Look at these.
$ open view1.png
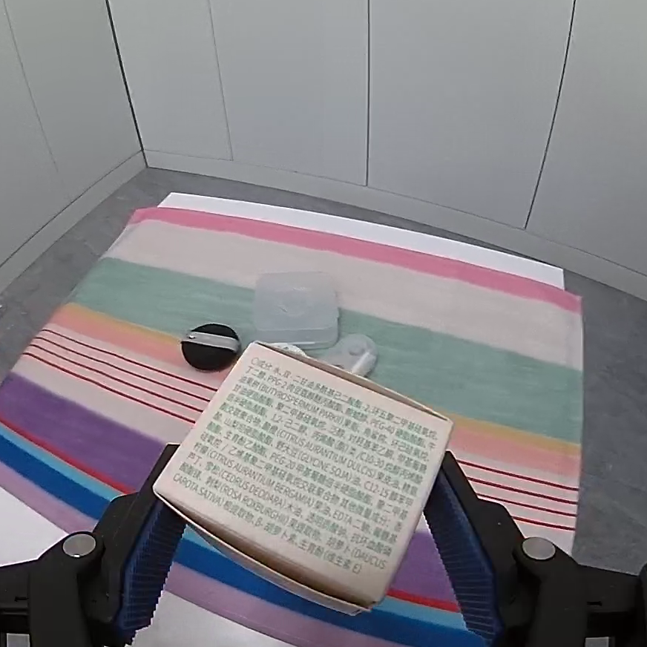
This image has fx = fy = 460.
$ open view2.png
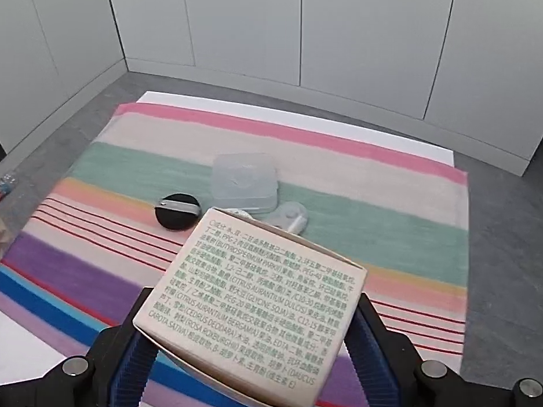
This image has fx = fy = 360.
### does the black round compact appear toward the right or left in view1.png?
left

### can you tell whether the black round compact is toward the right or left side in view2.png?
left

